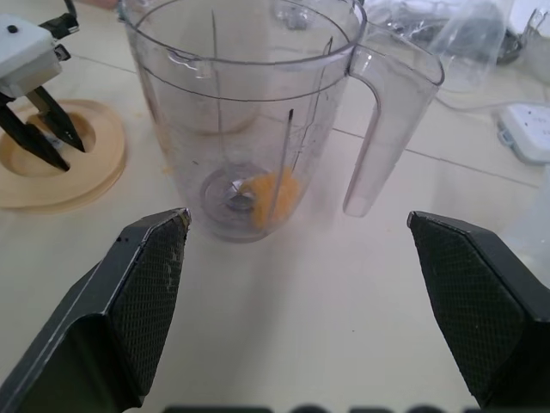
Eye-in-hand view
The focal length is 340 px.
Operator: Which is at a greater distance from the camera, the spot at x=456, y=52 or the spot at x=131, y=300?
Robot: The spot at x=456, y=52 is the more distant one.
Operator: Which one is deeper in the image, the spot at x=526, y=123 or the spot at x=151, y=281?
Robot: The spot at x=526, y=123.
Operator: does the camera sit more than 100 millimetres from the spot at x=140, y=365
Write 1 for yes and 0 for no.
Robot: 0
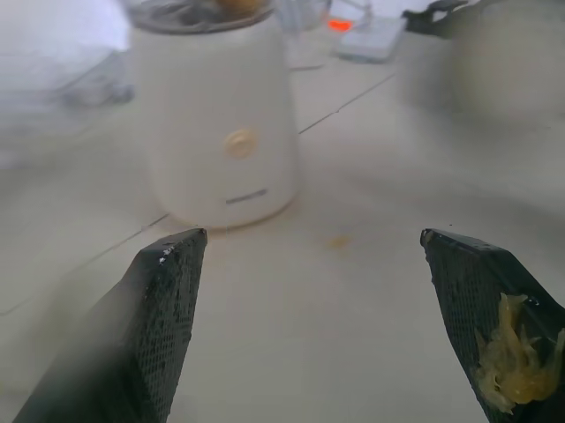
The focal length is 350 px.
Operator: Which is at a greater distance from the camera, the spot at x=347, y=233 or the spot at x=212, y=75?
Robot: The spot at x=347, y=233 is the more distant one.
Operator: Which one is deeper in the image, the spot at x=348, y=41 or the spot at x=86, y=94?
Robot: The spot at x=348, y=41.
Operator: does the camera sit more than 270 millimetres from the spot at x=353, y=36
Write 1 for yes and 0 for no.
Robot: 1
